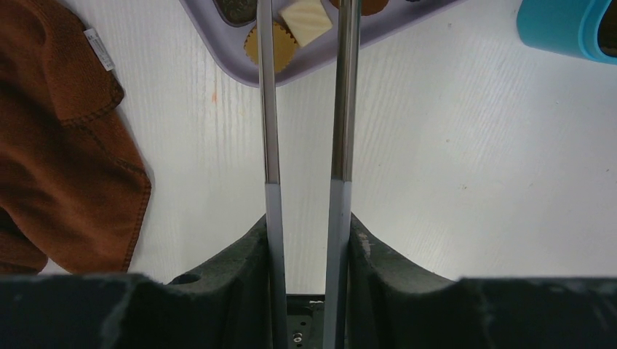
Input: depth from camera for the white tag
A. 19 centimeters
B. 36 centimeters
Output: A
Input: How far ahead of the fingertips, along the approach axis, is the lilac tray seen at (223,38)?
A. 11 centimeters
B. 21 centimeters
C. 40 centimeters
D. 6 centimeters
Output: A
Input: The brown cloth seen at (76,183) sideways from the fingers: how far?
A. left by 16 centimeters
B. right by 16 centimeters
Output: A
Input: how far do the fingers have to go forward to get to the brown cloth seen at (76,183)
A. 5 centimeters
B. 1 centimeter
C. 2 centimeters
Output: A
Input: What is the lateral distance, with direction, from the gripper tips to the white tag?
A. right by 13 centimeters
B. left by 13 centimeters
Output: B
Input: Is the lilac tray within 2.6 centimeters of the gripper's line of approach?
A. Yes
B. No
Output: B
